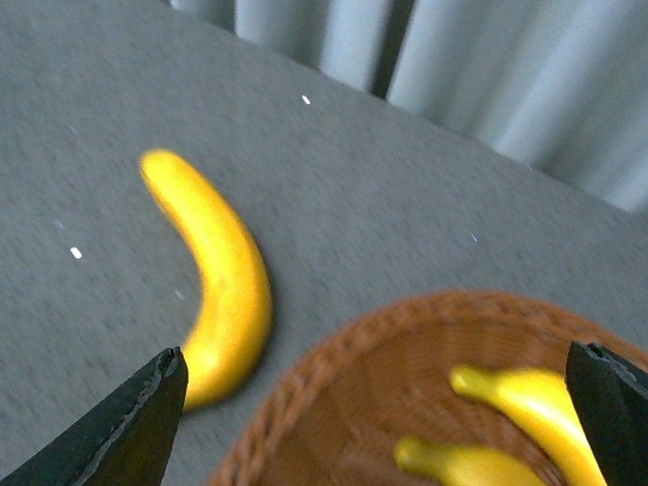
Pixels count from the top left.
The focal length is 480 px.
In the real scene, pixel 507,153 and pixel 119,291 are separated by 35.8 cm, point to point.
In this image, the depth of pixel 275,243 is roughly 33.9 cm.
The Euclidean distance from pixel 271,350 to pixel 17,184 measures 22.1 cm.
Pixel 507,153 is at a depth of 45.1 cm.
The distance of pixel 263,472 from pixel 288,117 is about 30.8 cm.
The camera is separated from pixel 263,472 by 19.6 cm.
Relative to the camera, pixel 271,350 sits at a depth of 29.0 cm.
